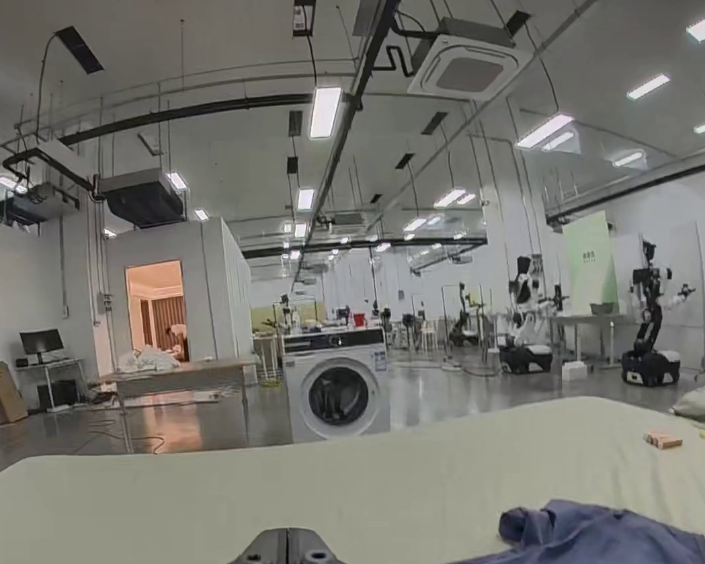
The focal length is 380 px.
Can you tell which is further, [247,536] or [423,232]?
[423,232]

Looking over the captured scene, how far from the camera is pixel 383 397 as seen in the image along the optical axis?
216.2cm

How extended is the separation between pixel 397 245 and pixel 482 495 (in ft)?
27.083

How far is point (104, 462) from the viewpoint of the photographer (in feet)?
2.741

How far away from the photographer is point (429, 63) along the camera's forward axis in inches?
136.45

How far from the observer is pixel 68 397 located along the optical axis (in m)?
4.642

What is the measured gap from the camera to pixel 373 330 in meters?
2.204

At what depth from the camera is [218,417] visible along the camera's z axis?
3.797 metres

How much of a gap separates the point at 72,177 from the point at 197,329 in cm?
353.3

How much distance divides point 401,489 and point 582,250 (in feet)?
19.351

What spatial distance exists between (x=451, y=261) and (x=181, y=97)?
6649mm

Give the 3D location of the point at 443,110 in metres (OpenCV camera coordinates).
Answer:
(2.118, -3.873, 8.064)

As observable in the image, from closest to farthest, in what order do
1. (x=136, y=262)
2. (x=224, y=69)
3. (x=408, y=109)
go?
(x=224, y=69)
(x=136, y=262)
(x=408, y=109)

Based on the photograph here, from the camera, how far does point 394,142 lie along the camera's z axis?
9.384 m

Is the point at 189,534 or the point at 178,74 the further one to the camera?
the point at 178,74

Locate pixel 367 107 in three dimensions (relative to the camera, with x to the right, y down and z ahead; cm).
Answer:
(43.3, -369.3, 769.0)

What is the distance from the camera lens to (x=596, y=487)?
0.558 m

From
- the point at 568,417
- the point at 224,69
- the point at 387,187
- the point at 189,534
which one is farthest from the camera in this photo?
the point at 387,187

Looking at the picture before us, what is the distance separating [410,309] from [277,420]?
18.351ft

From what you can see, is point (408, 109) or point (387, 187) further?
point (387, 187)

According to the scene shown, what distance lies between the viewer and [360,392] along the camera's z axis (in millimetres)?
2215

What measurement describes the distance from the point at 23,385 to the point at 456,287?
891.5cm

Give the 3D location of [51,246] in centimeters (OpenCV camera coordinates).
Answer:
(-534.5, -95.0, 548.5)
